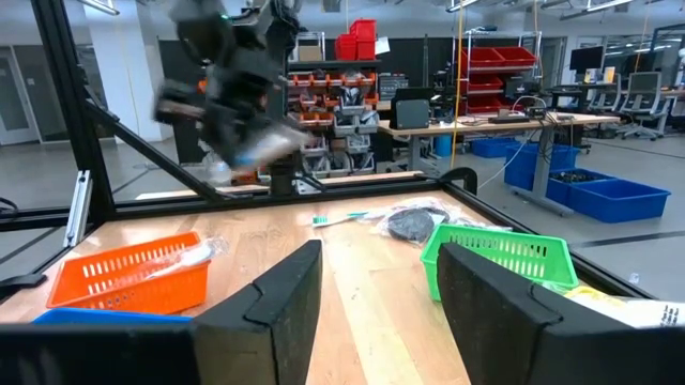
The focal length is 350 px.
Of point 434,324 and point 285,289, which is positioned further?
point 434,324

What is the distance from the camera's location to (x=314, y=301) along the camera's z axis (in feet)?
0.297

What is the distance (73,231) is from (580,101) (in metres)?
4.980

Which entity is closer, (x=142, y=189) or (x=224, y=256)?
(x=224, y=256)

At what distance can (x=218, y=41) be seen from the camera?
421 millimetres

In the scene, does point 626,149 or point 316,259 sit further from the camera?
point 626,149

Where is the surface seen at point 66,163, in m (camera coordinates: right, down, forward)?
(-3.157, -0.367, 3.938)

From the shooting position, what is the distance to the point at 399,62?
4.152m

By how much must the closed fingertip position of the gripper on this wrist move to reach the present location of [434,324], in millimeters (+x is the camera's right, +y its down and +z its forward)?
(86, 119, 259)

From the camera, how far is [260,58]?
0.413 m

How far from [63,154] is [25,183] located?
1364 millimetres

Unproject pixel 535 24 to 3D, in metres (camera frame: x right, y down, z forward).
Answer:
(2.494, -2.217, 4.464)

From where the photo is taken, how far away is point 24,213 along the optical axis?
0.693 meters

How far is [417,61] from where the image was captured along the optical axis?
417.3 centimetres

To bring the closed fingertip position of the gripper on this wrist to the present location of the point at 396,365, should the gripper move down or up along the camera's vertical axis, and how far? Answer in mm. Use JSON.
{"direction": "down", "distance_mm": 138}

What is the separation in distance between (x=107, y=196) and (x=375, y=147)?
2.277 m

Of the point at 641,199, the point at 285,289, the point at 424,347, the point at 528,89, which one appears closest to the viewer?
the point at 285,289

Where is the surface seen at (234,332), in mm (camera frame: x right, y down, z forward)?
(-14, 18, 44)

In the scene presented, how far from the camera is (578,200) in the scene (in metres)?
2.784

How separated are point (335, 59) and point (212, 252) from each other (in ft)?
7.127

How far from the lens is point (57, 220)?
2.231ft

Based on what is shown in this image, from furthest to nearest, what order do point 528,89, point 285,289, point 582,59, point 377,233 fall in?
point 582,59 → point 528,89 → point 377,233 → point 285,289

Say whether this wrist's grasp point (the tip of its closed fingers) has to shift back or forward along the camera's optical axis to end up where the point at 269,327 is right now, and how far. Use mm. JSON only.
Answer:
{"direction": "back", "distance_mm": 51}

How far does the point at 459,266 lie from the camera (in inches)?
3.46

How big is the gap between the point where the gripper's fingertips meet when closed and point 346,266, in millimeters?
390

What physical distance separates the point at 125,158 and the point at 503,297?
5092mm

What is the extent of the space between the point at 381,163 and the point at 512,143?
5.131 feet
